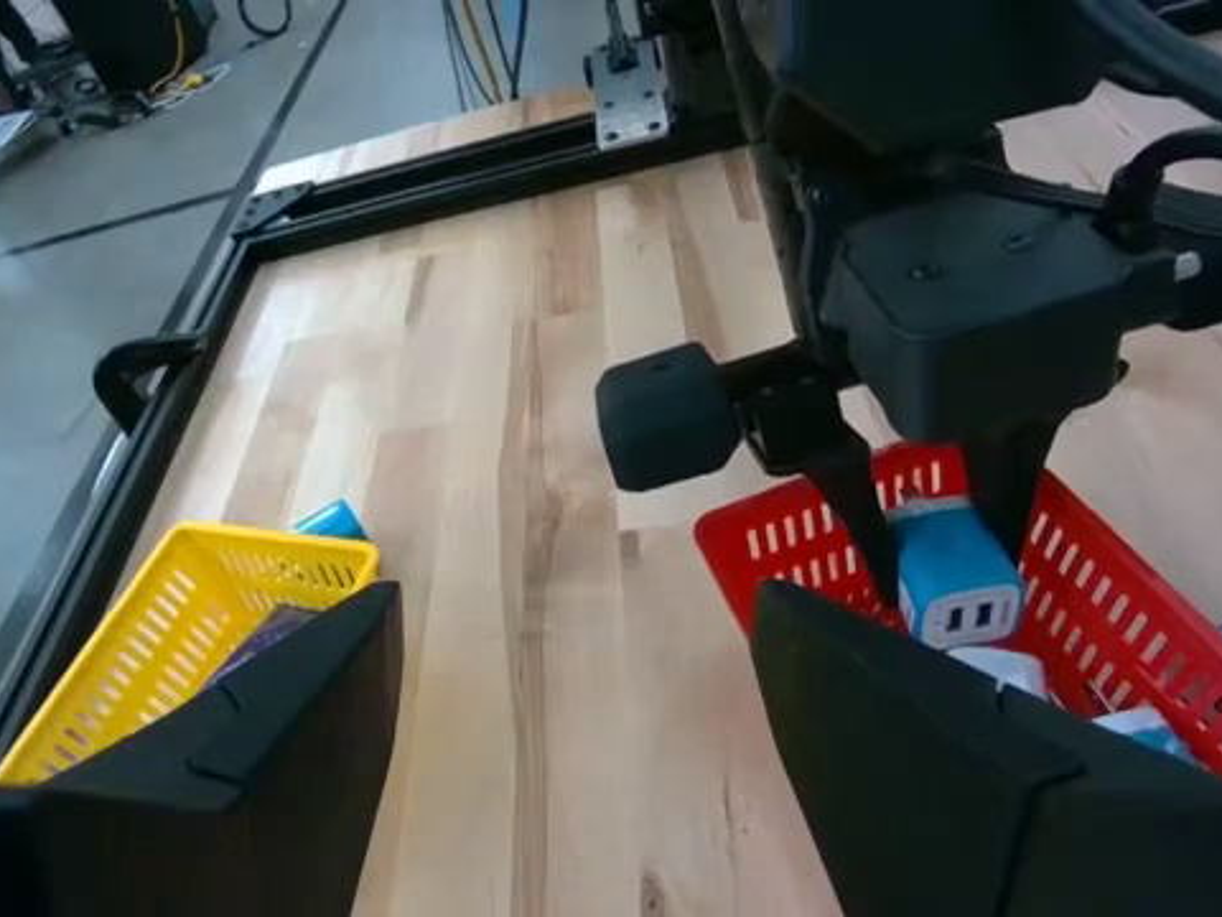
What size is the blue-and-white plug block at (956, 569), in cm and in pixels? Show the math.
True size ≈ 4.5 cm
Opposite edges: (948, 501), (966, 642)
Apparent size = √((966 − 948)² + (642 − 501)²) = 142 px
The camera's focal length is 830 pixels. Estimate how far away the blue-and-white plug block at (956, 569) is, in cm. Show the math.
Depth = focal length × true size / apparent size = 830 × 4.5 / 142 = 26.3 cm
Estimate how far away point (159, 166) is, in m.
3.328
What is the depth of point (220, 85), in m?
3.823
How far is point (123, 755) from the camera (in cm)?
6.1
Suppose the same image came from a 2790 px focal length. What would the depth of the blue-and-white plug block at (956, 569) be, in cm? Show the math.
Depth = focal length × true size / apparent size = 2790 × 4.5 / 142 = 88.4 cm
